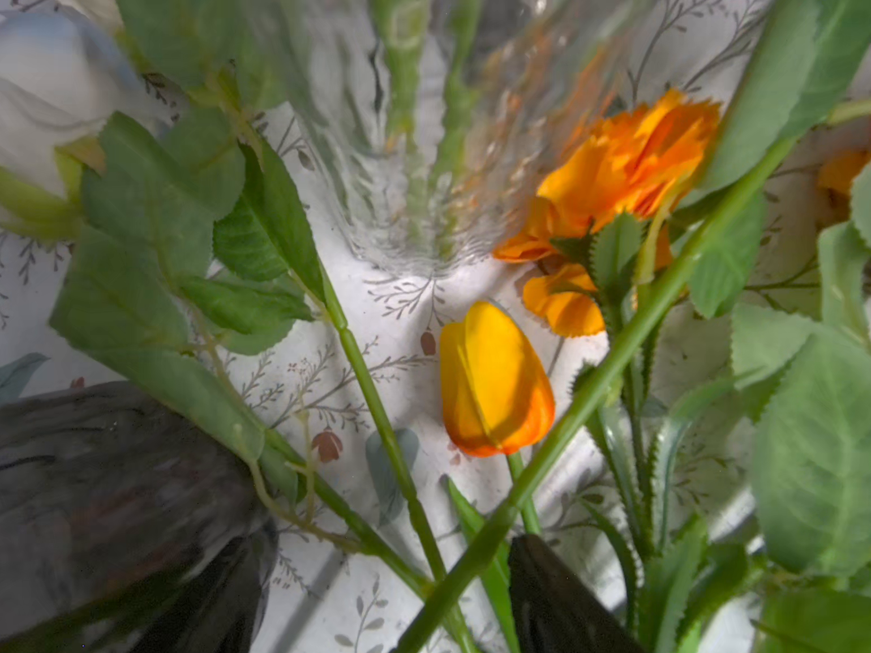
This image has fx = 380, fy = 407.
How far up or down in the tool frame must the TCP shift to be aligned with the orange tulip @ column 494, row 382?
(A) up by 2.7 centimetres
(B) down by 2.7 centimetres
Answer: A
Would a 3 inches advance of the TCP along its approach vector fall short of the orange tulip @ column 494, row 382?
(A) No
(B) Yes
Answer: A
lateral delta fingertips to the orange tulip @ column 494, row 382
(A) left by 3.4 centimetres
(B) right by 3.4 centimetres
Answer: B
